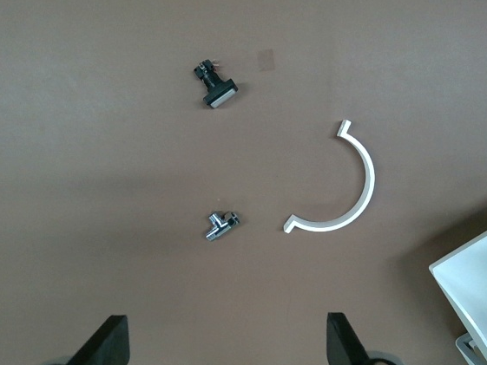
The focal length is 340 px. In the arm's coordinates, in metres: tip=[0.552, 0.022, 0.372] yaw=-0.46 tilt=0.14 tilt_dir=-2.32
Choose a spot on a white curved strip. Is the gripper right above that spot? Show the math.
White curved strip: pixel (295, 221)
Where the gripper would land: (253, 180)
Gap right in the picture ≈ 0.066 m
Gap up in the picture ≈ -0.065 m
Picture right, in the arm's axes = (cos(yaw), sin(yaw)) = (cos(-0.46), sin(-0.46)) = (0.896, -0.444)
Picture up, in the arm's axes = (-sin(yaw), cos(yaw)) = (0.444, 0.896)
Move = gap right * picture right + gap up * picture up = 0.066 * (0.896, -0.444) + (-0.065) * (0.444, 0.896) = (0.030, -0.088) m
Target = tip + move = (0.552, 0.022) + (0.030, -0.088) = (0.582, -0.066) m
Distance to move = sqrt(0.030^2 + (-0.088)^2) = 0.093 m
Lined up (within 0.02 m)? 0.093 >= 0.02, so no
